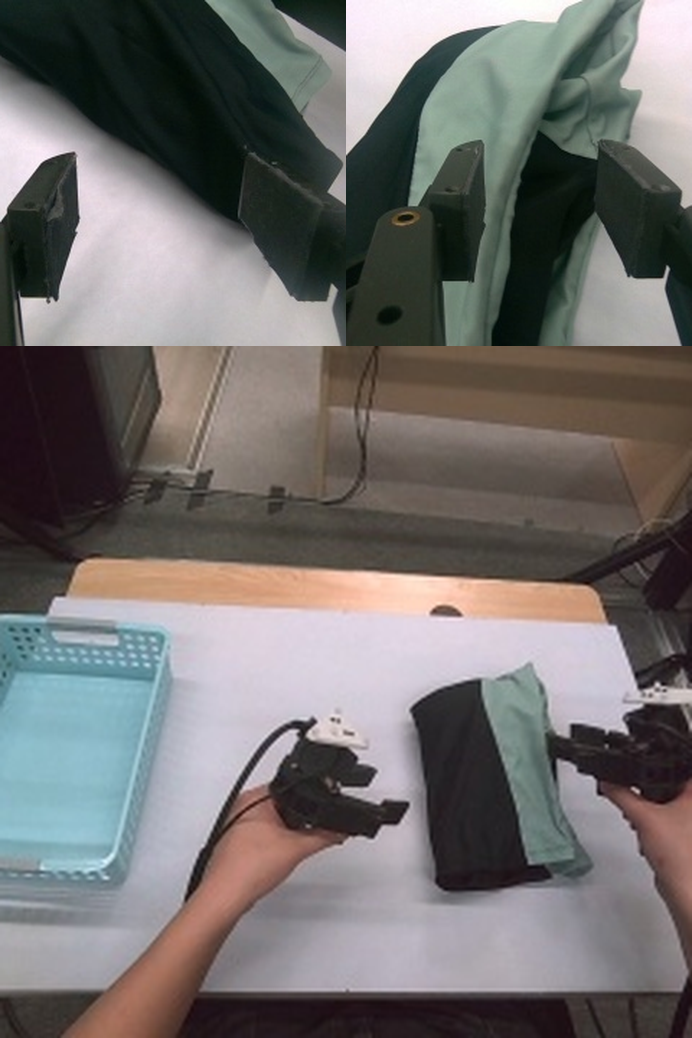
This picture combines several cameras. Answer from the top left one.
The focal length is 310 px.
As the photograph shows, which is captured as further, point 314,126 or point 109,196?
point 314,126

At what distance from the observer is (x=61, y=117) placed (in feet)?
0.640

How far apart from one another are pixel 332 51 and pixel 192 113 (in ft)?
0.875

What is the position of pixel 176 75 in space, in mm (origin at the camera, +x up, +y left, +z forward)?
(55, -1, 179)

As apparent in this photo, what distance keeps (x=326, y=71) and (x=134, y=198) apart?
0.693ft

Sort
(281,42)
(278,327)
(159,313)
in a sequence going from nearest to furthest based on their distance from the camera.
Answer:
(159,313) < (278,327) < (281,42)

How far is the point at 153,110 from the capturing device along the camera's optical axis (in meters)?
0.185

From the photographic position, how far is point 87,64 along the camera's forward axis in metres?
0.177

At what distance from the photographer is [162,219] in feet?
0.620

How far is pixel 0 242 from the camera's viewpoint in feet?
0.209

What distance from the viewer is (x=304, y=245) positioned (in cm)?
8.1

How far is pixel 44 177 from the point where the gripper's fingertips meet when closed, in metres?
0.041

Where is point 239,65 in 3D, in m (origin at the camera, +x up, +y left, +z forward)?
(0.064, -0.039, 0.195)

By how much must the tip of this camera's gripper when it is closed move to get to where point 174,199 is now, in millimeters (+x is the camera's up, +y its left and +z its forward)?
(-15, -7, 88)

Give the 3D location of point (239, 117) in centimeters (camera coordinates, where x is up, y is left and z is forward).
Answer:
(3.1, -3.7, 18.4)

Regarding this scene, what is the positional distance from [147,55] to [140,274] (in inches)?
4.83

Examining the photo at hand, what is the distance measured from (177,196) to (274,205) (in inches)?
4.41

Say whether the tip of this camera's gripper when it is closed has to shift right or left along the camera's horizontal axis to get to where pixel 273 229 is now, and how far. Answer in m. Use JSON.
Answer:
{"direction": "right", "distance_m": 0.034}

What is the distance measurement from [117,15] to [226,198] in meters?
0.124

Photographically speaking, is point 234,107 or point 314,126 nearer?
point 234,107

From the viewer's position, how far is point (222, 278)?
187 millimetres

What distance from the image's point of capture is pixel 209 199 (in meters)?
0.198

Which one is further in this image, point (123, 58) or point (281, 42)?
point (281, 42)

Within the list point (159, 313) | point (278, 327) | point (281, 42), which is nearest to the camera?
point (159, 313)

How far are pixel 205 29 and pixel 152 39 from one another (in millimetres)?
35

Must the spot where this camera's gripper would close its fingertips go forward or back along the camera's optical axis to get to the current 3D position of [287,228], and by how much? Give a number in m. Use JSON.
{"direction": "back", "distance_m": 0.024}

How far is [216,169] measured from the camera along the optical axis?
0.615 feet
